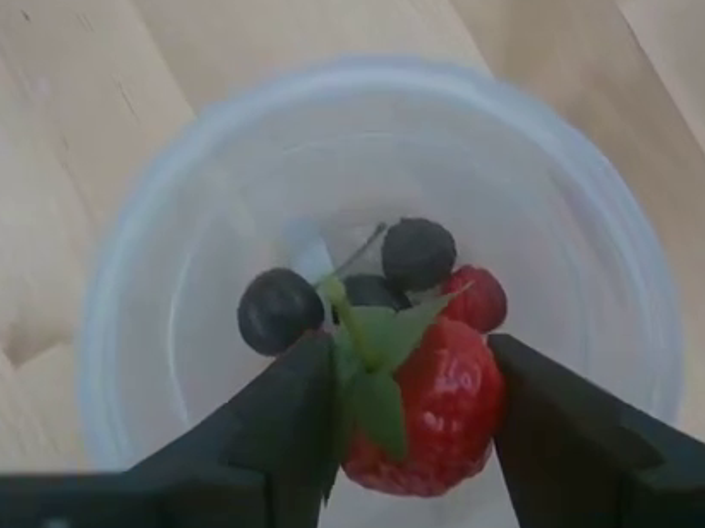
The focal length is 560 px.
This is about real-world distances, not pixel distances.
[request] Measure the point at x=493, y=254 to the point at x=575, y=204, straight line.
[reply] approx. 3.0 cm
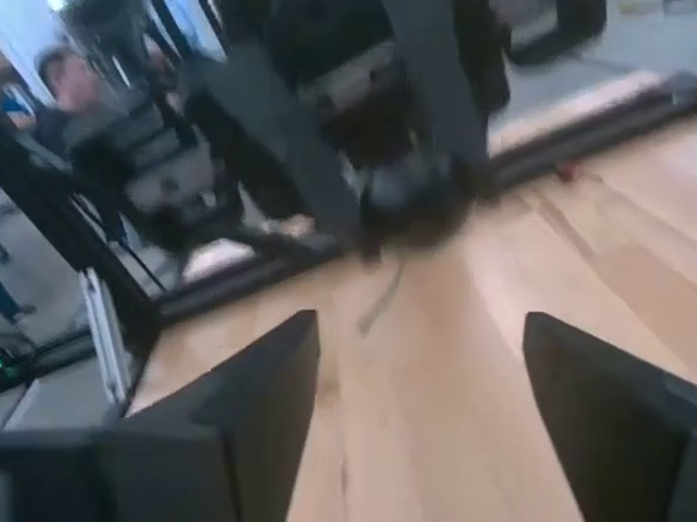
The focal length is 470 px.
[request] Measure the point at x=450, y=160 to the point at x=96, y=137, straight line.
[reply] approx. 12.2 cm
